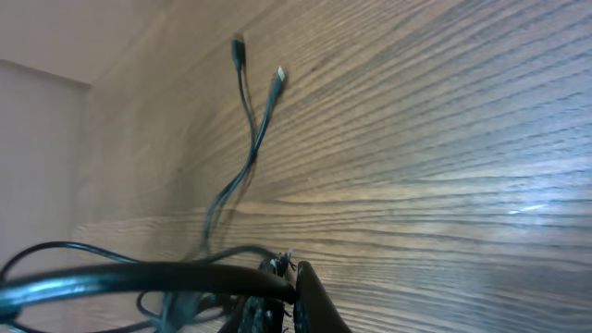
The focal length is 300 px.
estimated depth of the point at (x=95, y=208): 67.3 cm.
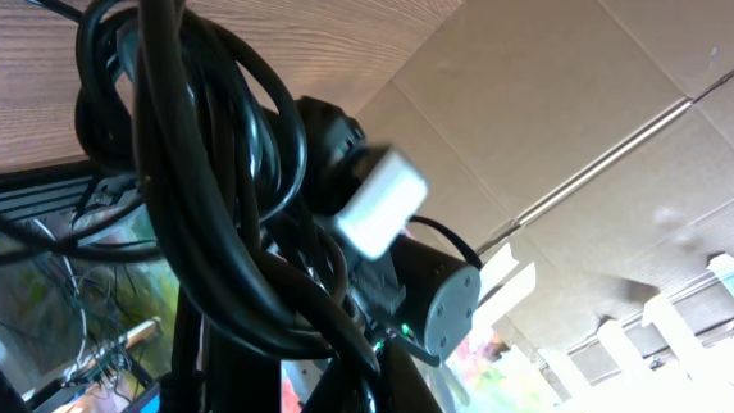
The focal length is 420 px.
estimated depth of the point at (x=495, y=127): 87.2 cm.
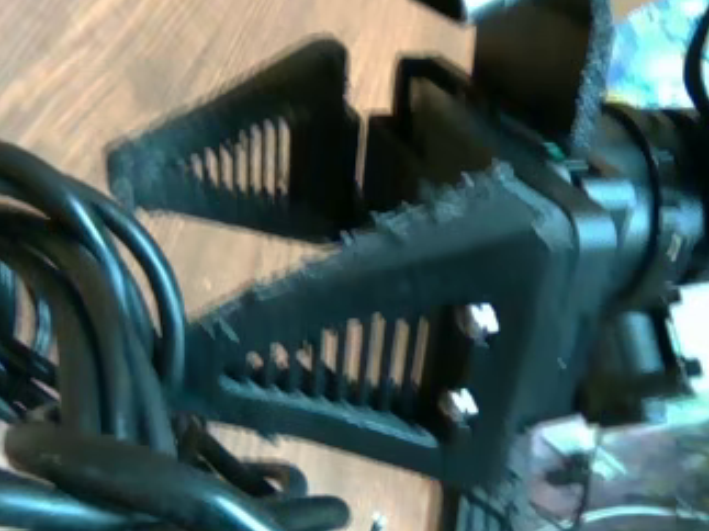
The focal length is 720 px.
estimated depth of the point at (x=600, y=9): 15.7 cm.
